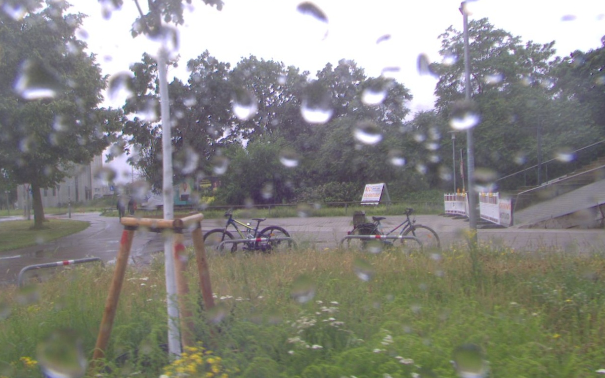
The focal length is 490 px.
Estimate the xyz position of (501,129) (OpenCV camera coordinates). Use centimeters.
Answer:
(1543, -441, 3913)

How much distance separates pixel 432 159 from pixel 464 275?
37008 millimetres

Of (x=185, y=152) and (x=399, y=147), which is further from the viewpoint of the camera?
(x=185, y=152)

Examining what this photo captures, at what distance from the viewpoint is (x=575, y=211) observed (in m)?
14.9

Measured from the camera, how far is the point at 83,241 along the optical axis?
16.5 meters

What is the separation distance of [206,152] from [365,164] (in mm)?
22805

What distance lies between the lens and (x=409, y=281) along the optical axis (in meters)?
5.85

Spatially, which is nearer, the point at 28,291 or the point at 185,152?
the point at 28,291

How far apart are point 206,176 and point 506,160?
26547mm

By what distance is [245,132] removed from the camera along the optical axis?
73.4 m

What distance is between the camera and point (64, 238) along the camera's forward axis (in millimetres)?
18414

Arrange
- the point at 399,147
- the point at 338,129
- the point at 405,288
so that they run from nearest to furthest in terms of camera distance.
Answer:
the point at 405,288, the point at 399,147, the point at 338,129

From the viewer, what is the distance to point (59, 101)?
17356 millimetres

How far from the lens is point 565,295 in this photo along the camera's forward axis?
4.80 meters

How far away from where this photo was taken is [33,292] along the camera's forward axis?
6063 mm

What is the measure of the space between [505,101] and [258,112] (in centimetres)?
4322

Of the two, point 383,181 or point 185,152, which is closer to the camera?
point 383,181

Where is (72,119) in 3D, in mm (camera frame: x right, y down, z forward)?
(-12034, -3518, 24705)

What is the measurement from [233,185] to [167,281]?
36.5 m

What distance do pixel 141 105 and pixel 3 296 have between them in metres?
46.7

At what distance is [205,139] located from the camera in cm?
4826

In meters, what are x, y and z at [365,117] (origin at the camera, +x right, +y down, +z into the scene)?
(6.01, -6.65, 47.85)

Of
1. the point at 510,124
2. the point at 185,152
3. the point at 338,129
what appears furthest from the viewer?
the point at 338,129
